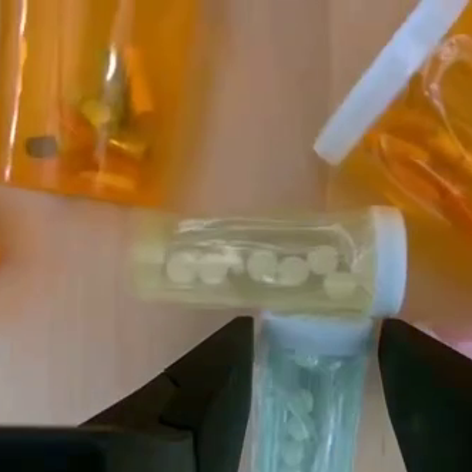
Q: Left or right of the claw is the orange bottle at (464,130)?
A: right
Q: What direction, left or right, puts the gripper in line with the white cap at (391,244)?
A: right
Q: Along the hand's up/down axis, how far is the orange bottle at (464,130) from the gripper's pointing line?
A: up: 0.048 m
